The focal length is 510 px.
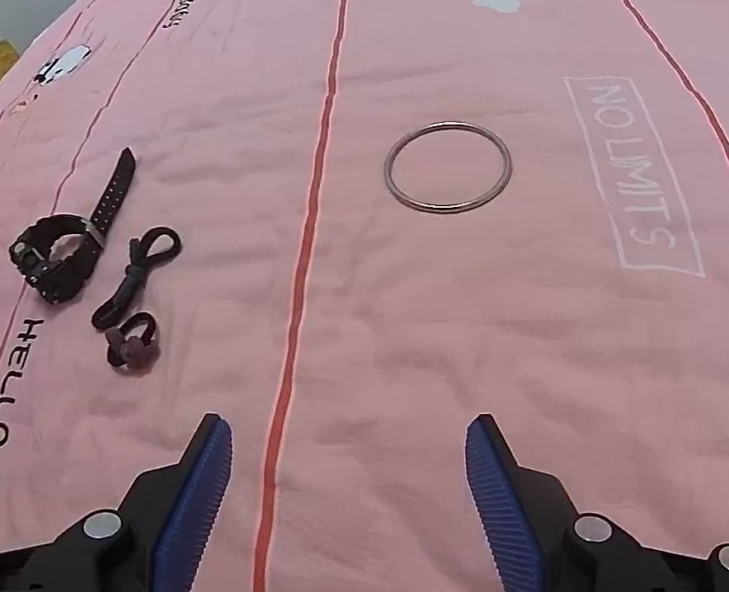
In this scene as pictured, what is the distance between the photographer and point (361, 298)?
249 mm

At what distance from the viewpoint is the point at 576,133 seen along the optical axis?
0.878 feet

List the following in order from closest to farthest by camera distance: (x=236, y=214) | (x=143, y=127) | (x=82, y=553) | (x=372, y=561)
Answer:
(x=82, y=553), (x=372, y=561), (x=236, y=214), (x=143, y=127)

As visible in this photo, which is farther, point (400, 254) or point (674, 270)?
point (400, 254)

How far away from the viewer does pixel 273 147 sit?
33.1 centimetres

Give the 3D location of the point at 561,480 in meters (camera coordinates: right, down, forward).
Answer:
(0.077, 0.071, 0.178)

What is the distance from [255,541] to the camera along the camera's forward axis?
0.196 metres

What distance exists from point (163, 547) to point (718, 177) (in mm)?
297

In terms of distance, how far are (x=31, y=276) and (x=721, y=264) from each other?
41.0 cm

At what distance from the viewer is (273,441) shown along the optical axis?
0.220m

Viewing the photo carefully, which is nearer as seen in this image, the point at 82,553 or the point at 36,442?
the point at 82,553

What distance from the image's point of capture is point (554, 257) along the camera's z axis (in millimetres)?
230

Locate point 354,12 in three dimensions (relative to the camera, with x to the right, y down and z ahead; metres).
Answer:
(-0.008, -0.258, 0.410)

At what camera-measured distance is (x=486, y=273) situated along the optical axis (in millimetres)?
236

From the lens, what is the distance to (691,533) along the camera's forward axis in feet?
0.491

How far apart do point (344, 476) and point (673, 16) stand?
41.4 cm

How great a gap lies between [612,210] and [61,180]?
439 millimetres

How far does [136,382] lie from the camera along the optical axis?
0.852 ft

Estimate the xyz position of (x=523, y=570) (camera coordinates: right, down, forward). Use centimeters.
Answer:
(2.7, 4.6, 7.4)

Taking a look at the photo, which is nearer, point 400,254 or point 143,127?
point 400,254

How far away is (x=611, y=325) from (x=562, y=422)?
0.050m

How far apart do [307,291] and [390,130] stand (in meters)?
0.121

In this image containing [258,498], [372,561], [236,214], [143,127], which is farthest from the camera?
[143,127]
